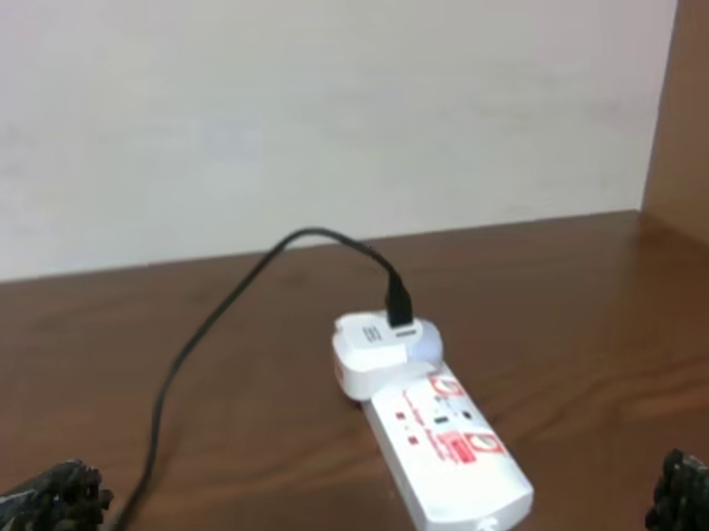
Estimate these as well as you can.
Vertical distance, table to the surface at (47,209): 7.4 centimetres
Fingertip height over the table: 17.1 centimetres
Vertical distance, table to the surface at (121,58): 20.5 centimetres
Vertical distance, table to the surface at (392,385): 3.4 centimetres
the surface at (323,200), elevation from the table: 5.2 centimetres
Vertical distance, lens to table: 24.7 centimetres
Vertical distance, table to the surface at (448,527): 1.8 centimetres
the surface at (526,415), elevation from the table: 0.0 centimetres
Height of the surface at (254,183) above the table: 7.9 centimetres
